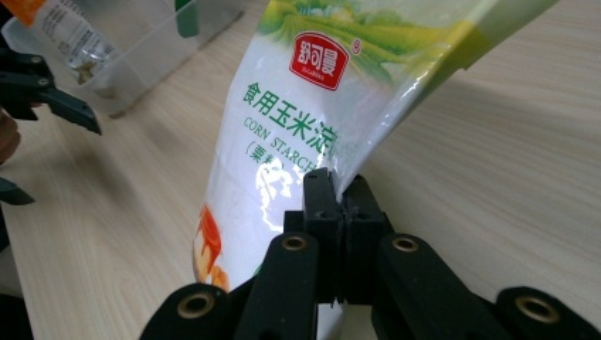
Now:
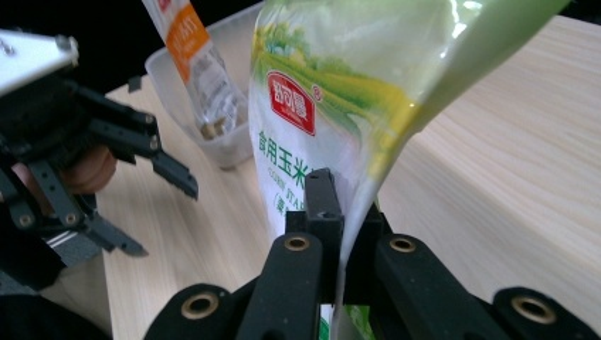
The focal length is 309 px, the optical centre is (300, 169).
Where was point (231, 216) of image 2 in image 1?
[122, 152]
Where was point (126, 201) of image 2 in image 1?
[25, 171]
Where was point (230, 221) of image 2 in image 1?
[120, 156]
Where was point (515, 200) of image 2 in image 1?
hidden
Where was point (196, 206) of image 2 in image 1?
[90, 154]
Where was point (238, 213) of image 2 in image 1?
[128, 147]
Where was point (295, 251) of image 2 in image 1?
on the gripper
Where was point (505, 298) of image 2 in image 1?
on the gripper
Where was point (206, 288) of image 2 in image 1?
on the gripper
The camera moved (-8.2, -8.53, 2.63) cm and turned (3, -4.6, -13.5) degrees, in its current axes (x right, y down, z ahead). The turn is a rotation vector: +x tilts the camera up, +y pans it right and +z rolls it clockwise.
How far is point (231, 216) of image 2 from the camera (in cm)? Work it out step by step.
Match in image 1: (122, 152)
Lens distortion: small
Corrected for the turn = (122, 152) rotated by (-3, 4.6, 13.5) degrees = (161, 132)
Parallax in y = 132 − 216 = -84 px
Pixels from centre = 132 − 169 = -37 px
Depth = (focal length × move down − pixels from centre × move ahead) / parallax = (309 × (-8.53) − (-37) × 2.63) / (-84) = (-2635.77 − (-97.31)) / (-84) = -2538.46 / (-84) = 30.2 cm
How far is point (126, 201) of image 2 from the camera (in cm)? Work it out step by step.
Match in image 1: (25, 171)
Lens distortion: small
Corrected for the turn = (25, 171) rotated by (-3, 4.6, 13.5) degrees = (72, 129)
Parallax in y = 129 − 201 = -72 px
Pixels from centre = 129 − 169 = -40 px
Depth = (focal length × move down − pixels from centre × move ahead) / parallax = (309 × (-8.53) − (-40) × 2.63) / (-72) = (-2635.77 − (-105.2)) / (-72) = -2530.57 / (-72) = 35.1 cm
